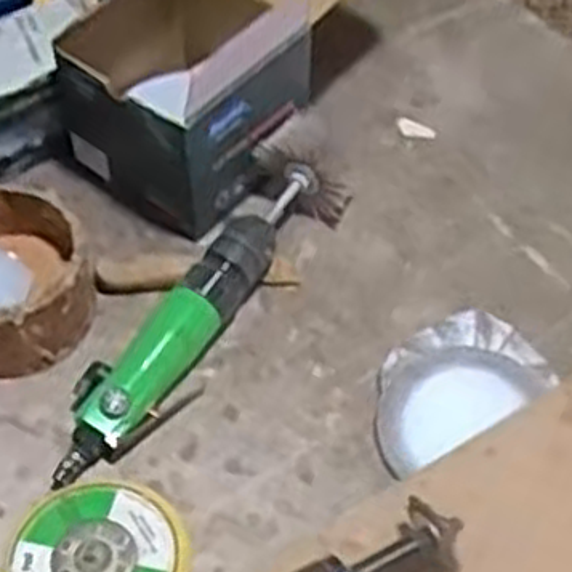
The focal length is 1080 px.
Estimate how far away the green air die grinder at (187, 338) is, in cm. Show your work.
Edge pixels: (333, 183), (51, 477)
Actual size ≈ 27.5 cm
Size in pixels = √((333 − 51)² + (477 − 183)²) = 407 px
Distance = focal length × actual size / size in pixels = 1080 × 27.5 / 407 = 73.0 cm
